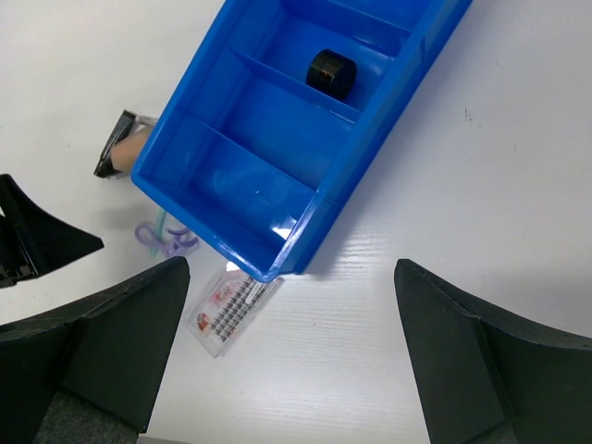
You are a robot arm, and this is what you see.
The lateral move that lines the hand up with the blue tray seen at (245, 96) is 66 mm to the left.
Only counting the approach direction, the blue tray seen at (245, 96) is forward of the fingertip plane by 308 mm.
